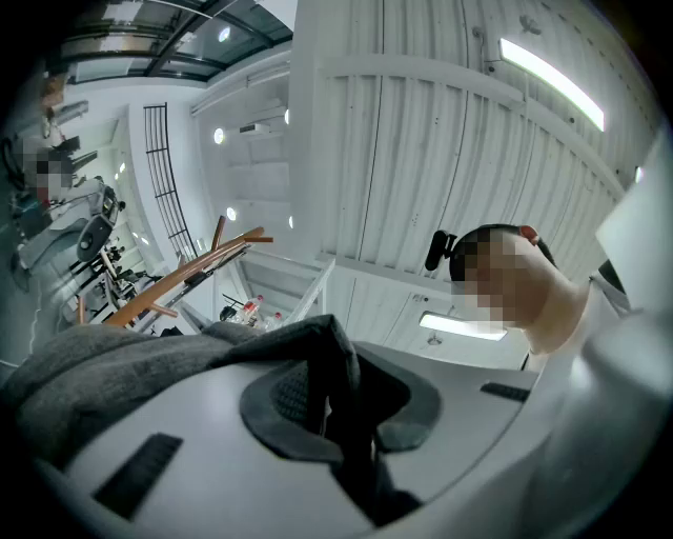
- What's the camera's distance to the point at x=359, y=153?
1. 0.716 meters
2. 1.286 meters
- 2. 1.286 meters
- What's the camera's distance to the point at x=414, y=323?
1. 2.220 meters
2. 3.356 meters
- 1. 2.220 meters
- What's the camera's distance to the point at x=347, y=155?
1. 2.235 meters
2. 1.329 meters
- 2. 1.329 meters
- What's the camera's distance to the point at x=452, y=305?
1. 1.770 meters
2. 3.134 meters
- 1. 1.770 meters
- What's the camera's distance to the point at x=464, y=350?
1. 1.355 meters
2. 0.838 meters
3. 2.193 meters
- 3. 2.193 meters
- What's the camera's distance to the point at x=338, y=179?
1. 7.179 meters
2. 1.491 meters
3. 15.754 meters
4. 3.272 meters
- 2. 1.491 meters
